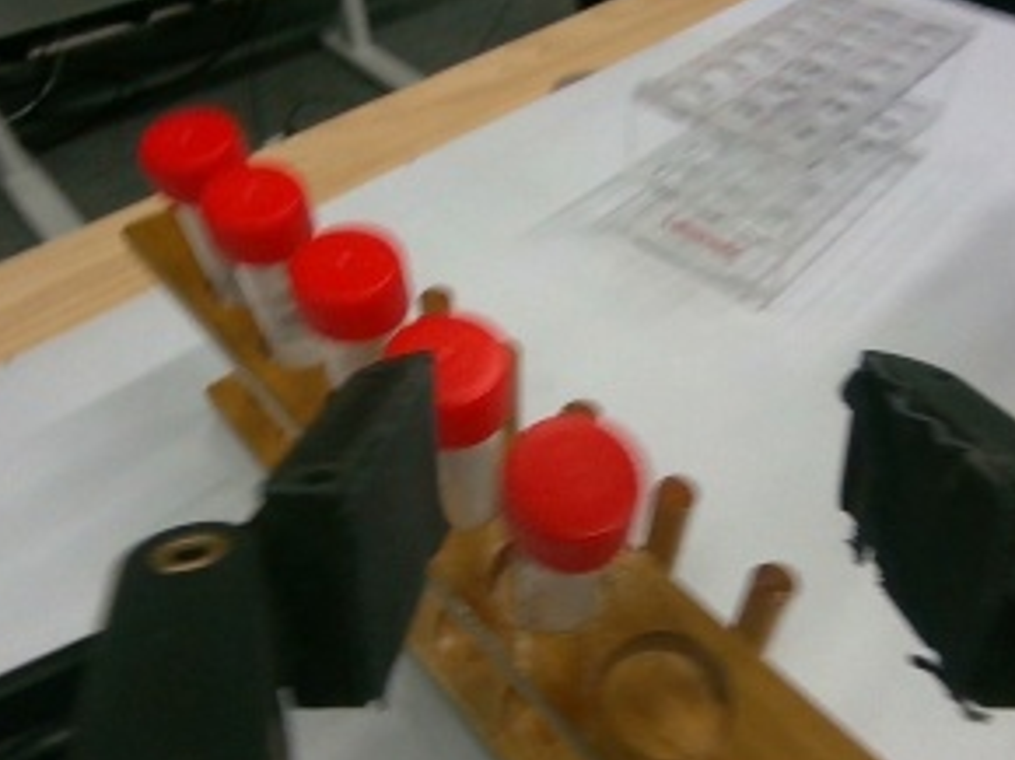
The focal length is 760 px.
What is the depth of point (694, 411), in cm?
28.7
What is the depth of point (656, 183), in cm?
34.1
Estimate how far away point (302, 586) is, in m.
0.069
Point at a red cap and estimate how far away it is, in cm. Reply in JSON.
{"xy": [194, 145], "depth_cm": 16.1}
